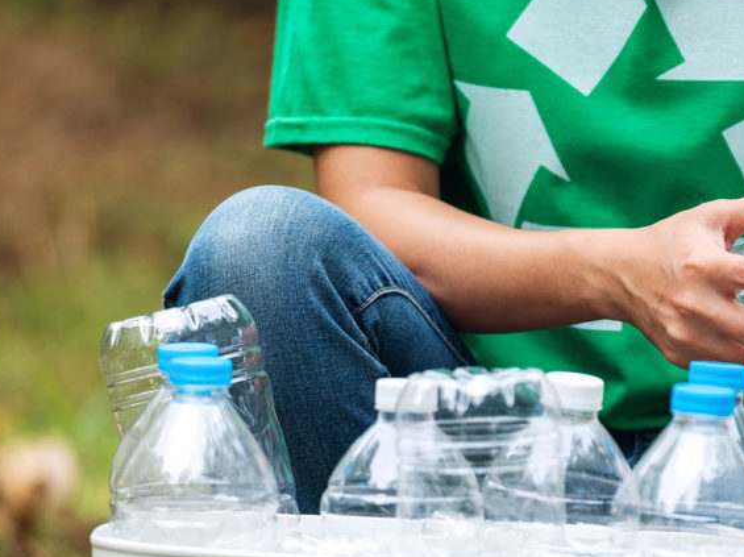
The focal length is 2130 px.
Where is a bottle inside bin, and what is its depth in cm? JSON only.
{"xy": [231, 344], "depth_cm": 105.8}
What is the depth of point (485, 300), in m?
1.130
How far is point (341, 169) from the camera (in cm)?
116.6
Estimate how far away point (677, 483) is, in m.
0.940
